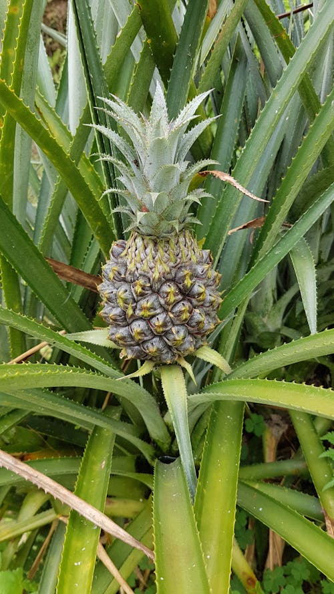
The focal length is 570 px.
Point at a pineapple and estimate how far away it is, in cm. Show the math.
Location: (159, 239)
Edge pixels: (157, 87), (161, 361)
Apparent span = √((161 − 157)² + (361 − 87)²) = 274 px
True span ≈ 28.9 cm
Distance from the camera = focal length × true span ÷ apparent span = 570 × 28.9 ÷ 274 = 60.1 cm
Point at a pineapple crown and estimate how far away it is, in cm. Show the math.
Location: (156, 164)
Edge pixels: (156, 85), (163, 235)
Apparent span = √((163 − 156)² + (235 − 85)²) = 150 px
True span ≈ 15.3 cm
Distance from the camera = focal length × true span ÷ apparent span = 570 × 15.3 ÷ 150 = 58.1 cm
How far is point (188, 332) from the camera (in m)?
0.62
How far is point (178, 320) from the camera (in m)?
0.61
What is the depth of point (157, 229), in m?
0.59
